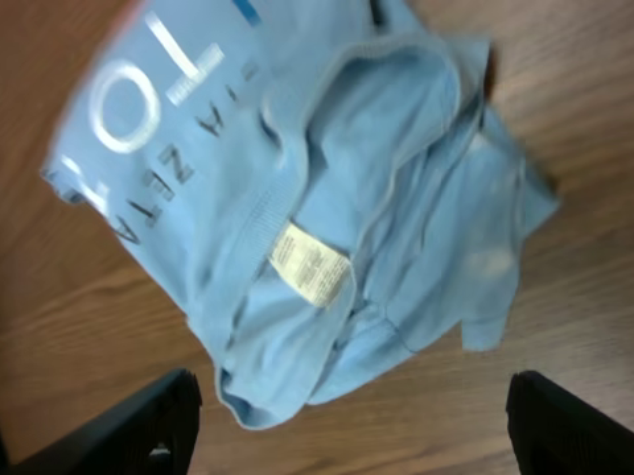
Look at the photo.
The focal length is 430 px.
### What margin of depth does point 535,301 have over point 602,87?
Looks like 0.032 m.

### What margin of depth does point 4,397 have over point 209,58?
Looks like 0.244 m.

### What depth does the camera see point 604,292 at?
Its depth is about 0.174 m.

### Estimate, in the real 3D scene, the distance from point 209,58 to point 604,292.
About 0.203 m apart.

### In the actual world, point 602,87 is how far from point 609,86?
Approximately 0.002 m.

### Please determine how far apart point 470,173 and point 4,397 are.
Somewhere around 0.492 m.

